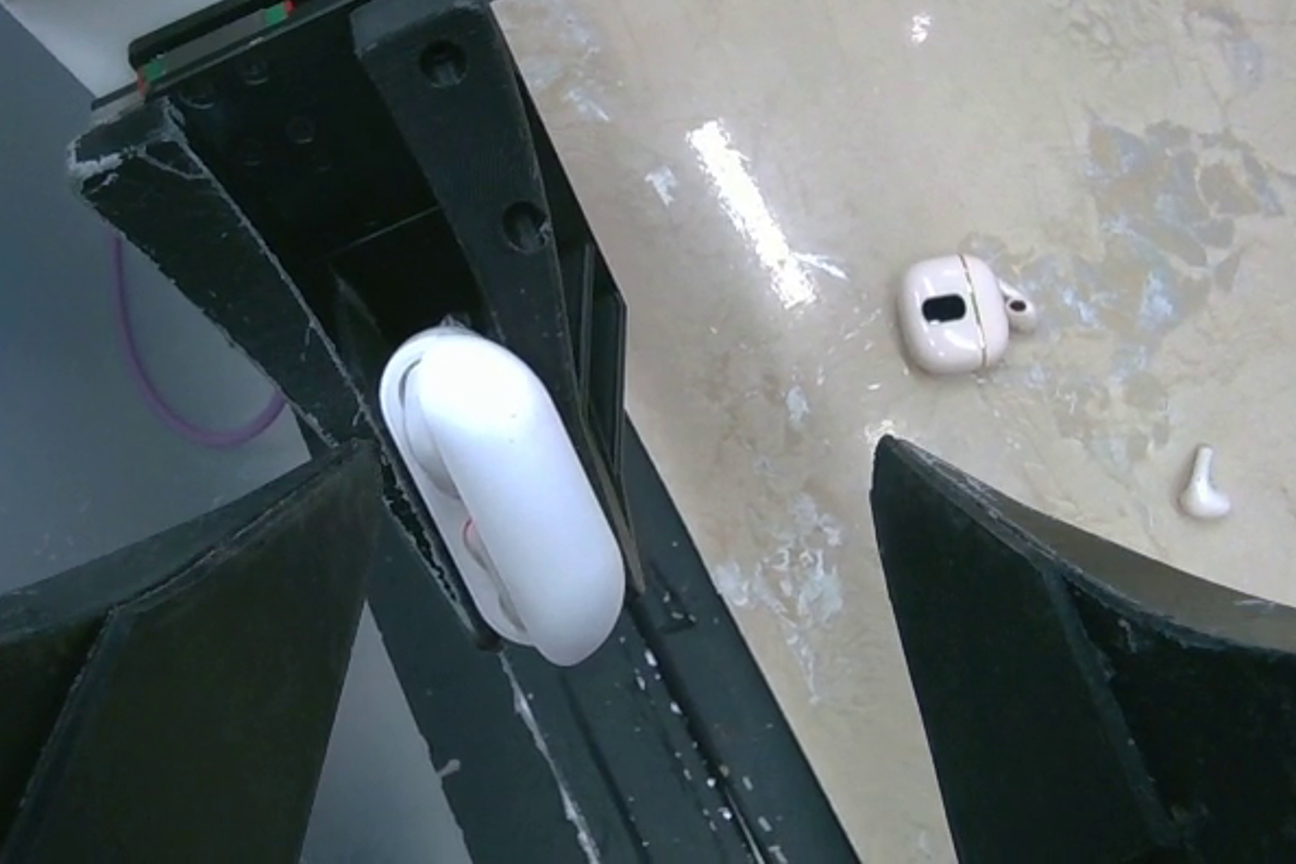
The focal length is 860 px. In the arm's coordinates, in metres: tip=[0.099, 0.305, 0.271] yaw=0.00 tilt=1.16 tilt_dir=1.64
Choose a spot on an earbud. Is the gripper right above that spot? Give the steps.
Earbud: pixel (1203, 499)
Spot straight below the gripper: (711, 545)
Error right in the picture ≈ 0.209 m
Error up in the picture ≈ 0.016 m
Picture right, in the arm's axes = (cos(yaw), sin(yaw)) = (cos(0.00), sin(0.00)) = (1.000, 0.000)
Picture up, in the arm's axes = (-sin(yaw), cos(yaw)) = (0.000, 1.000)
Move = error right · picture right + error up · picture up = 0.209 · (1.000, 0.000) + 0.016 · (0.000, 1.000) = (0.209, 0.016) m
New position = tip + move = (0.099, 0.305) + (0.209, 0.016) = (0.308, 0.321) m
Distance to move = √(0.209² + 0.016²) = 0.210 m
Lined up (within 0.02 m)? 0.210 ≥ 0.02, so no
